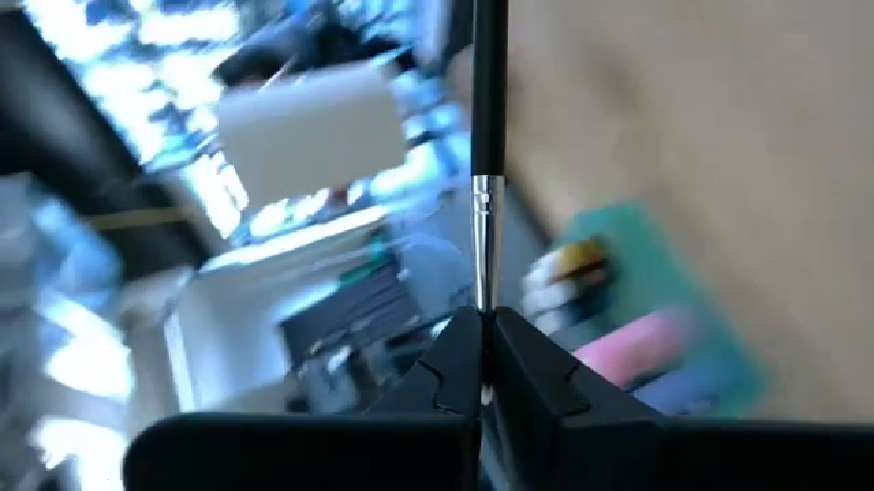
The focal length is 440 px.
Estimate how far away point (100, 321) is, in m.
3.169
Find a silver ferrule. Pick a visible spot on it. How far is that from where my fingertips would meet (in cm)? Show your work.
Where the fingertips would meet: at (482, 327), depth: about 11.0 cm
Silver ferrule: at (486, 184), depth: about 9.8 cm
Forward = object depth - fingertip depth = 9.8 - 11.0 = -1.2 cm
Right of the fingertips: about 0.0 cm
Down from the fingertips: about -3.4 cm
Distance = sqrt(forward^2 + right^2 + down^2) = sqrt((-1.2)^2 + 0.0^2 + (-3.4)^2) = 3.6 cm
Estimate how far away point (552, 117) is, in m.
0.584
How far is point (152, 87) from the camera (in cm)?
323.2
